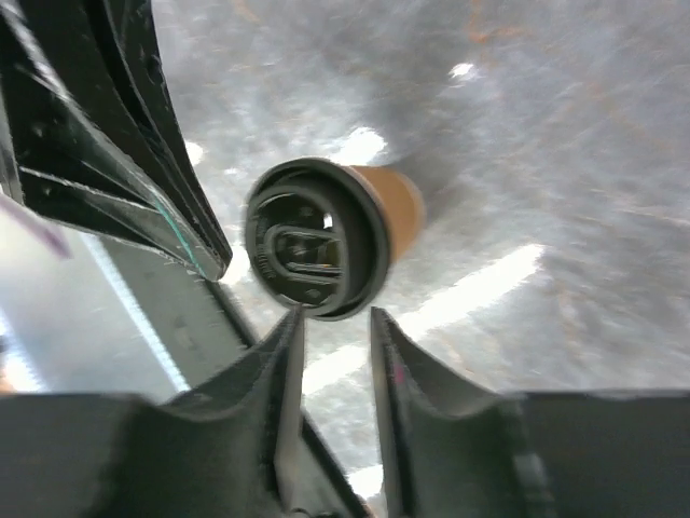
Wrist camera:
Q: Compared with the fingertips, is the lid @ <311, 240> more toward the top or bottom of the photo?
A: The lid @ <311, 240> is nearer the top of the photo than the fingertips.
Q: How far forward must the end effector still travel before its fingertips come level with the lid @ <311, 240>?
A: Around 6.6 centimeters forward.
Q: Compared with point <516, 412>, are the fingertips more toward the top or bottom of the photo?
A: The fingertips are nearer the top of the photo than point <516, 412>.
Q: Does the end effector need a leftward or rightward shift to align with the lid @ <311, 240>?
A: Left, no doubt.
